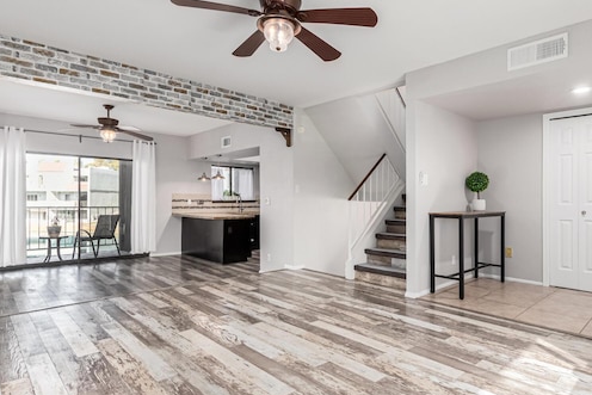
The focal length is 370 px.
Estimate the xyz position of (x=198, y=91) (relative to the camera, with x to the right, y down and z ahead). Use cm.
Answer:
(-121, -134, 478)

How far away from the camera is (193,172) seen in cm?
867

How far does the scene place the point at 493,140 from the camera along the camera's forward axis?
507cm

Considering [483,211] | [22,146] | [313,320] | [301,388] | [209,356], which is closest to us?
[301,388]

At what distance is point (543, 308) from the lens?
370 cm

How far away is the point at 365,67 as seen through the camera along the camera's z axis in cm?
406

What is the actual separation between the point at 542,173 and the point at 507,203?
588 mm

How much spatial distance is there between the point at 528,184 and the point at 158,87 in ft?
15.8

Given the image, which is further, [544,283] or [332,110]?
[332,110]

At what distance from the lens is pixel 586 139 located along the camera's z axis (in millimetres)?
4273

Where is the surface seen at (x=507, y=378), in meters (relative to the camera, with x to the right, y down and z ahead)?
(1.36, 1.16, 2.32)

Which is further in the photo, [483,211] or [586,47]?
[483,211]

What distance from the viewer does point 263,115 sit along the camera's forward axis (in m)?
5.52

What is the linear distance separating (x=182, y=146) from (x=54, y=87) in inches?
186

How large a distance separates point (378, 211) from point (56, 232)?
5.94m

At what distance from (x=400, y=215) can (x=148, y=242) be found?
5.08 m

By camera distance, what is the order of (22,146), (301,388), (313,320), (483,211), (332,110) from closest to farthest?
(301,388) < (313,320) < (483,211) < (332,110) < (22,146)

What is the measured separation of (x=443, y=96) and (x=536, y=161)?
1.84m

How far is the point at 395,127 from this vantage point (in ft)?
18.7

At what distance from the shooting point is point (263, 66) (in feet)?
13.5

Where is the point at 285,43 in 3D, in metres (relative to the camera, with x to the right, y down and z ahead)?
(-0.06, -1.02, 2.46)

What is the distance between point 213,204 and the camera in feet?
29.3

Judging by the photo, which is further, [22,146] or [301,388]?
[22,146]
